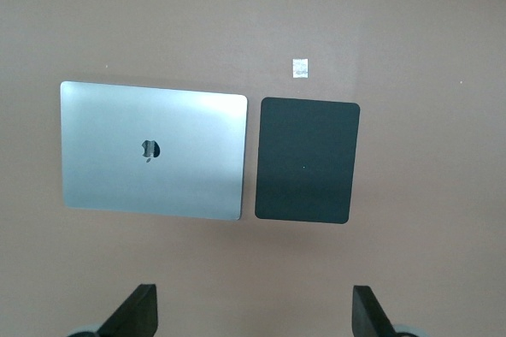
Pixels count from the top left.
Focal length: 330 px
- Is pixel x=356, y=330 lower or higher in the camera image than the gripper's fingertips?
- Pixel x=356, y=330 is lower in the camera image.
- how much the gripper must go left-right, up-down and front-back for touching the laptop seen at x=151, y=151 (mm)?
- Expressed in the hand's own frame, the displacement to the laptop seen at x=151, y=151 is 196 millimetres left, 55 millimetres up and 388 millimetres forward.
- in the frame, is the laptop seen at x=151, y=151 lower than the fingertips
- No.
